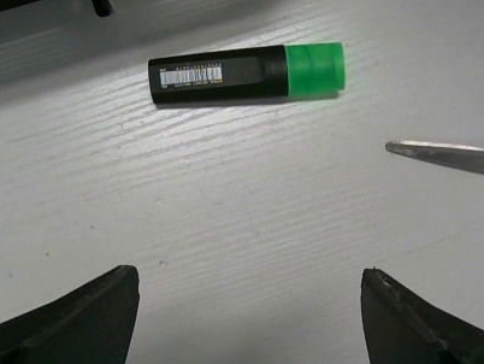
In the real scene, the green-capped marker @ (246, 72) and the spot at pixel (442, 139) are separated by 0.122 m, point to point.
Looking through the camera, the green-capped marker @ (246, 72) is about 0.255 m away.
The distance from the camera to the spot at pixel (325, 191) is 0.270 m.
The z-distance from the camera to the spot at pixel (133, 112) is 0.265 m.
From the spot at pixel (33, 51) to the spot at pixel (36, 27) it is 0.013 m.
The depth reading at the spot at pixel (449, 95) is 0.277 m.
